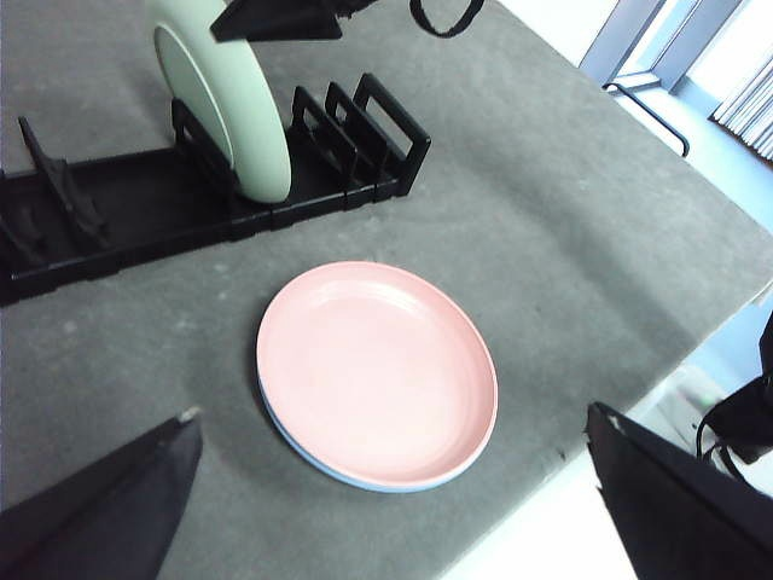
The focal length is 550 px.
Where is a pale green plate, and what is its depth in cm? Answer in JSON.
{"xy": [234, 108], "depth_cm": 38.4}
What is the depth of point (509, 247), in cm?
63.6
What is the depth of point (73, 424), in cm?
36.8
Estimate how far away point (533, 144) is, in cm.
79.9
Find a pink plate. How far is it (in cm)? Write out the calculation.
Pixel: (375, 369)
Opposite edges: (256, 377), (497, 377)
Size in pixels = 497 - 256 = 241 px
Physical size: about 20.2 cm
Depth = focal length * physical size / size in pixels = 550 * 20.2 / 241 = 46.1 cm
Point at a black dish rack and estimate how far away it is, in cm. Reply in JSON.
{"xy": [120, 218], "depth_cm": 47.8}
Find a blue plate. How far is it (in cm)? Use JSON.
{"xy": [348, 480], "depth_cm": 37.6}
